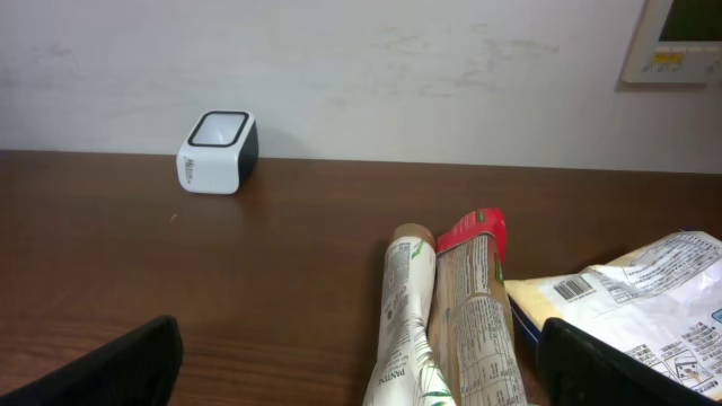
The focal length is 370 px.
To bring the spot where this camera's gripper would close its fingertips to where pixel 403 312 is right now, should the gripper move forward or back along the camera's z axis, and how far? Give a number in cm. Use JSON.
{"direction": "forward", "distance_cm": 16.2}

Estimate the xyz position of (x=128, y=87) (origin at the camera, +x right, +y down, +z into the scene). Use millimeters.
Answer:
(-387, -193, 612)

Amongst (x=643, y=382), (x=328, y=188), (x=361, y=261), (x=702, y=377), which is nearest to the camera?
(x=643, y=382)

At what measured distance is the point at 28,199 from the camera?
1.698 feet

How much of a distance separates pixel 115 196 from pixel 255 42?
1.006ft

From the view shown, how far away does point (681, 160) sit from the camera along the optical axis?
22.84 inches

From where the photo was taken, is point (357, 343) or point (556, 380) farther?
point (357, 343)

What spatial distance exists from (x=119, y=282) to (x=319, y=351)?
22.5 cm

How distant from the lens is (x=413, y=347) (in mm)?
226

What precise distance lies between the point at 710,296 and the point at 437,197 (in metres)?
0.29

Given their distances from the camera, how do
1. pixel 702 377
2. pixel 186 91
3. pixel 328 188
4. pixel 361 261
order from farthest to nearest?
1. pixel 186 91
2. pixel 328 188
3. pixel 361 261
4. pixel 702 377

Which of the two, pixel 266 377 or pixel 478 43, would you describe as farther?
pixel 478 43

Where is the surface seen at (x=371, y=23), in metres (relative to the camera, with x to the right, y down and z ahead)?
(0.020, -0.258, 0.526)

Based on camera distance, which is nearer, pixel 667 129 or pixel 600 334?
pixel 600 334

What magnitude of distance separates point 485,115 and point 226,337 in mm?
483

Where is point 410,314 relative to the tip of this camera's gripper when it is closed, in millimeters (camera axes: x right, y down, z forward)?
(36, 42, 154)

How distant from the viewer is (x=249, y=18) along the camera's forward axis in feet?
1.77

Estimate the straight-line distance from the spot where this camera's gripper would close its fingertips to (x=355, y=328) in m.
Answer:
0.23

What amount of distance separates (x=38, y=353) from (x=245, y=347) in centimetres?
16.5

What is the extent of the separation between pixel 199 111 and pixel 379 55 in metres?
0.32

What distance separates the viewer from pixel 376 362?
0.26 metres

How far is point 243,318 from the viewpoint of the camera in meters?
0.33

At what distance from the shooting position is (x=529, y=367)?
27.6cm

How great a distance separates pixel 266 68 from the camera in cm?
57.3

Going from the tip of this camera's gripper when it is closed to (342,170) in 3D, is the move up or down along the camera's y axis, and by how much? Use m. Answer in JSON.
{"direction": "up", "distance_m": 0.085}

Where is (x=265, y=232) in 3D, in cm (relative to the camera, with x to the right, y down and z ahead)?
(-11.2, 3.8, 44.4)

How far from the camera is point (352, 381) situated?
271 mm
